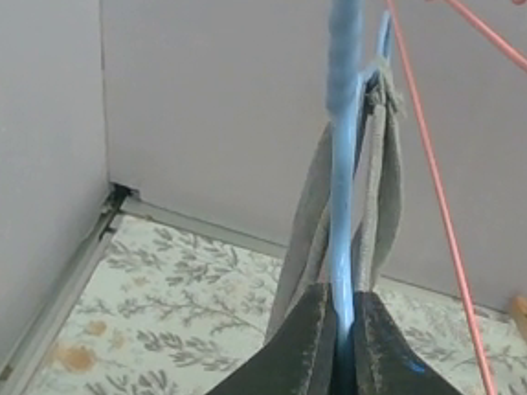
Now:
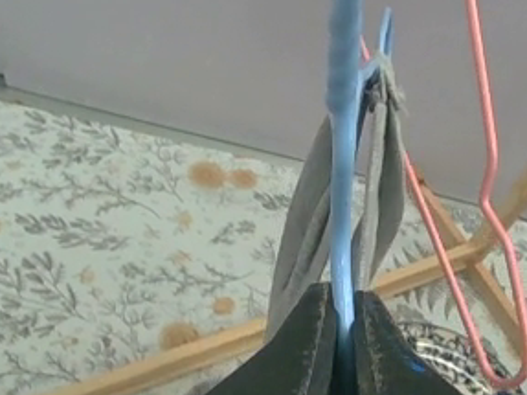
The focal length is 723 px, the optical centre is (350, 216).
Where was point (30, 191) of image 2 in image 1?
[152, 308]
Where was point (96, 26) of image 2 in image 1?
[224, 154]
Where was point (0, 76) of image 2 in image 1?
[136, 192]
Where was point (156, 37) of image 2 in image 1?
[279, 166]
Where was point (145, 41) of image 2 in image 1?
[269, 169]
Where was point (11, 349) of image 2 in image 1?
out of view
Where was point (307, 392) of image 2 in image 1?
on the gripper
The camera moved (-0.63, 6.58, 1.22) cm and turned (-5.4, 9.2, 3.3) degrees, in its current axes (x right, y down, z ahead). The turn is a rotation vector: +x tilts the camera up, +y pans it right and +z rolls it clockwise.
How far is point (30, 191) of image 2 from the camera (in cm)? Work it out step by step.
In image 1: (152, 308)
Lens distortion: small
Without the rotation = (152, 308) rotated by (5.4, -9.2, -3.3) degrees = (27, 258)
Parallax in y = 258 - 191 = 67 px
Pixels from centre = 258 - 216 = 42 px
Depth = (focal length * move down - pixels from centre * move ahead) / parallax = (723 * 6.58 - 42 * 1.22) / 67 = (4757.34 - 51.24) / 67 = 4706.1 / 67 = 70.2 cm
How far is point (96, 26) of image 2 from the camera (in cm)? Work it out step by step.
In image 1: (224, 154)
Lens distortion: small
Without the rotation = (224, 154) rotated by (5.4, -9.2, -3.3) degrees = (92, 92)
Parallax in y = 92 - 26 = 66 px
Pixels from centre = 92 - 216 = -124 px
Depth = (focal length * move down - pixels from centre * move ahead) / parallax = (723 * 6.58 - (-124) * 1.22) / 66 = (4757.34 - (-151.28)) / 66 = 4908.62 / 66 = 74.4 cm
